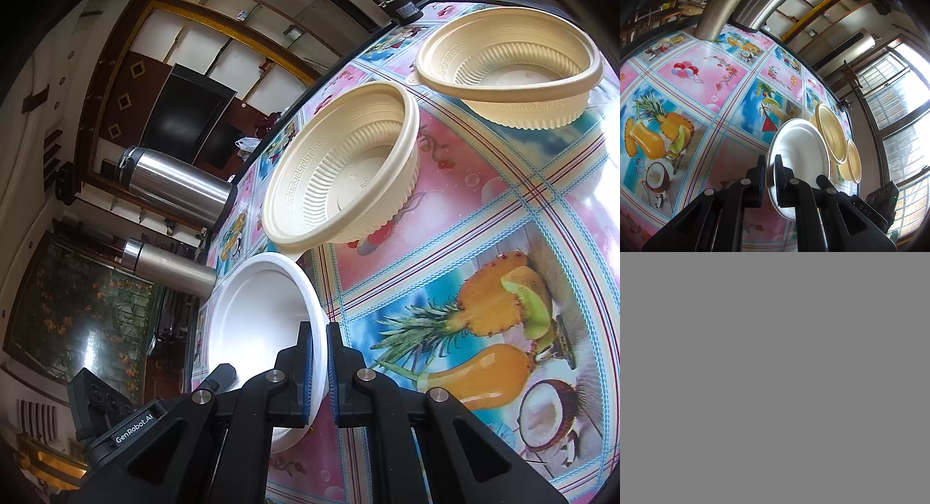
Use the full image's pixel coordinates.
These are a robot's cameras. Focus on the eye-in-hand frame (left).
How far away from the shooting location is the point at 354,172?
193 mm

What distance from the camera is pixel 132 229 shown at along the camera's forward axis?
267.4 cm

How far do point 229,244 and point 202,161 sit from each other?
92.19 inches

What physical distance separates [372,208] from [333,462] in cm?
15.6

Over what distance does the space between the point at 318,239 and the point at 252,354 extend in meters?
0.116

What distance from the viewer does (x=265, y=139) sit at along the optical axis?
0.507m

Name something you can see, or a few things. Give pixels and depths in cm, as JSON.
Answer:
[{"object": "white plate", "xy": [263, 333], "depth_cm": 18.0}]

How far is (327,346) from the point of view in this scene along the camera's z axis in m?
0.105

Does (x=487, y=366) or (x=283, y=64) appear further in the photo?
(x=283, y=64)

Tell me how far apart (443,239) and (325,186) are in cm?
12.9

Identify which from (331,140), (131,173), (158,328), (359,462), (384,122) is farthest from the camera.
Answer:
(158,328)

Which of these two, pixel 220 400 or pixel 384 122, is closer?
pixel 220 400

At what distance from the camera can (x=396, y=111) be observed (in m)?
0.137

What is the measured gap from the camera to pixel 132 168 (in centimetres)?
36.3

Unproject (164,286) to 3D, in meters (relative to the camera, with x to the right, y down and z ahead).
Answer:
(-0.280, 0.035, 0.377)

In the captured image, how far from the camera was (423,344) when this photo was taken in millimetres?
107

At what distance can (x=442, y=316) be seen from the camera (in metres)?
0.105

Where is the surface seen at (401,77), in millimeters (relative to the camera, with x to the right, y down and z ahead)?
(96, -212, 192)
